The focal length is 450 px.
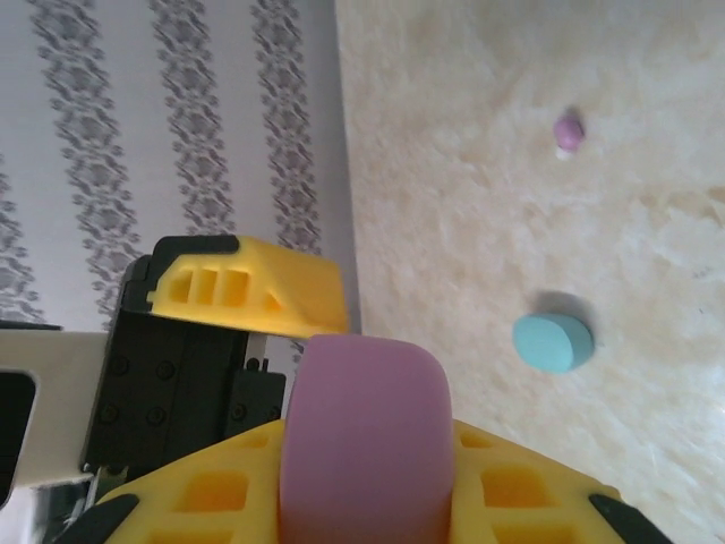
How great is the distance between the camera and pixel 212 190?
2.159ft

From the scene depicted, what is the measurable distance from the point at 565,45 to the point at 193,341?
0.293m

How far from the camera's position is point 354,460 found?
0.209ft

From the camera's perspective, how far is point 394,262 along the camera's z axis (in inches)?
22.72

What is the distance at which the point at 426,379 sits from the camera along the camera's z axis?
0.073 meters

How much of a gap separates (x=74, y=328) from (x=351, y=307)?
0.422 meters

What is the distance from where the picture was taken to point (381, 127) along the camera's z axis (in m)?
0.548

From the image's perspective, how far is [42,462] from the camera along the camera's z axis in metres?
0.145

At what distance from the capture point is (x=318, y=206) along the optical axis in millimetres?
729

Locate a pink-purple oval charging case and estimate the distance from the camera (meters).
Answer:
[363,442], 0.065 meters

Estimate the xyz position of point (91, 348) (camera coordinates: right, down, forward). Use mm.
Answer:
(-98, 26, 159)

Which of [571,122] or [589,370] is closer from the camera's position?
[571,122]

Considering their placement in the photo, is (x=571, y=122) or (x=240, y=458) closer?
(x=240, y=458)

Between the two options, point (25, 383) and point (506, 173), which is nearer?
point (25, 383)

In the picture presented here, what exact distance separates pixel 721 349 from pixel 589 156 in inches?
5.36

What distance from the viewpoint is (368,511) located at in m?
0.063

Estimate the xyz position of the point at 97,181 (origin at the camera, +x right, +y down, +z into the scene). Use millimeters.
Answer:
(-357, -128, 595)

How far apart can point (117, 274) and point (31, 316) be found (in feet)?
0.389
